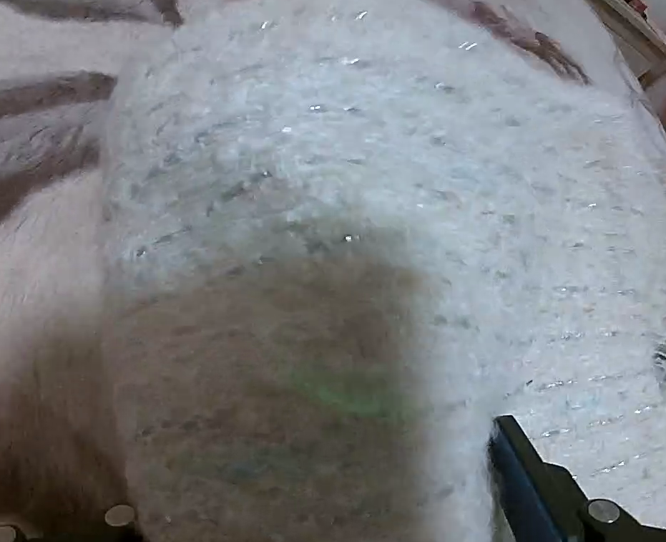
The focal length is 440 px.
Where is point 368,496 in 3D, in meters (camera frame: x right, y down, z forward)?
(0.007, 0.044, 0.077)

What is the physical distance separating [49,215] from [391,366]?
0.486 ft

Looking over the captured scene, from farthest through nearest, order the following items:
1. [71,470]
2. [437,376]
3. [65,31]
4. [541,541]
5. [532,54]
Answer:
[532,54] > [65,31] > [71,470] > [437,376] > [541,541]

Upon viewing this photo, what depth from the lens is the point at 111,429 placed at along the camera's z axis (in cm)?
13.0

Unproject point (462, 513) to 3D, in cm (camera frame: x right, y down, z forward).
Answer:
(2.8, 5.2, 8.1)

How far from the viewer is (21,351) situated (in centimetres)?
12.6

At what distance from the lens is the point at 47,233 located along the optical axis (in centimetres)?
14.6

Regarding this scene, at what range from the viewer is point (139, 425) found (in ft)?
0.256

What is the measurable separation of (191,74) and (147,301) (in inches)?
2.25

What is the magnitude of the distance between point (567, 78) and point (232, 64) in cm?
41.4

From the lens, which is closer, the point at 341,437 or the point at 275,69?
the point at 341,437

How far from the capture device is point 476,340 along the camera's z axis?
0.099 m

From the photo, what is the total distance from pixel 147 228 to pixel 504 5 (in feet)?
1.553

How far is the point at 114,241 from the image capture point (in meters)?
0.092

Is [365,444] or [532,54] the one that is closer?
[365,444]

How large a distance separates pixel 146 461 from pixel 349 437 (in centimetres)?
4.1

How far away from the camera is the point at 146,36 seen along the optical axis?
203mm

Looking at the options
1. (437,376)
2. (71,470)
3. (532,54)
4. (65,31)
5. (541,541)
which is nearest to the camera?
(541,541)

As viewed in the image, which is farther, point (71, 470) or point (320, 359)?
point (71, 470)

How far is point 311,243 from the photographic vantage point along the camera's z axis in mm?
92

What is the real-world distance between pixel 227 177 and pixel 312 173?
1.9cm

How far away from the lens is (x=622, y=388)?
118mm

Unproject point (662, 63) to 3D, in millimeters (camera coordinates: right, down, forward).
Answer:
(958, -650, 919)
